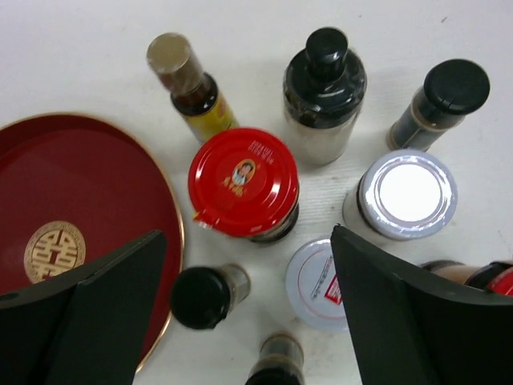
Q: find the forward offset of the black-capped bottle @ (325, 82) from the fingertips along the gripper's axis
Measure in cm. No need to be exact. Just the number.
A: 10
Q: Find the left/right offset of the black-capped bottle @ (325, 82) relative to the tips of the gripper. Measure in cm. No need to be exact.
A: 5 right
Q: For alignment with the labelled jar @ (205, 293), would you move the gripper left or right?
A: left
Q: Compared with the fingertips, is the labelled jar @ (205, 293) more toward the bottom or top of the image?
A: bottom
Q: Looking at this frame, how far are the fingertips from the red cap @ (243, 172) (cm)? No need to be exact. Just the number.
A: 5
